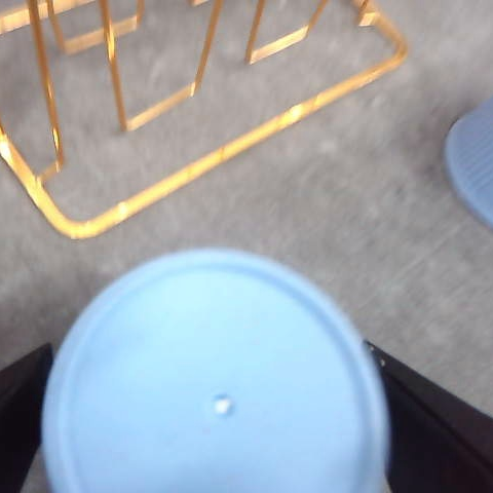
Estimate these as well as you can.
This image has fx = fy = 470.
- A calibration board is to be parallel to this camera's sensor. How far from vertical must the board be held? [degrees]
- 63 deg
